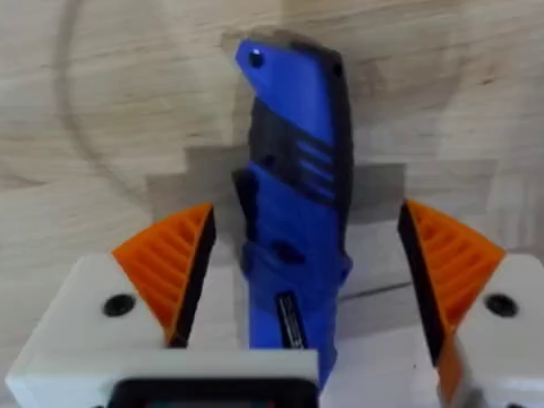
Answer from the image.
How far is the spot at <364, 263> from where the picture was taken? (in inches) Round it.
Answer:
10
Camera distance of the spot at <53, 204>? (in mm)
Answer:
217
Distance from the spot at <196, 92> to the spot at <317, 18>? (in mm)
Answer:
65
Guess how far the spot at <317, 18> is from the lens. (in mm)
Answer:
186
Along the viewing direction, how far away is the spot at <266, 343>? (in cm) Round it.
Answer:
22
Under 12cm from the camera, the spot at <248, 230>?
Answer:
nope
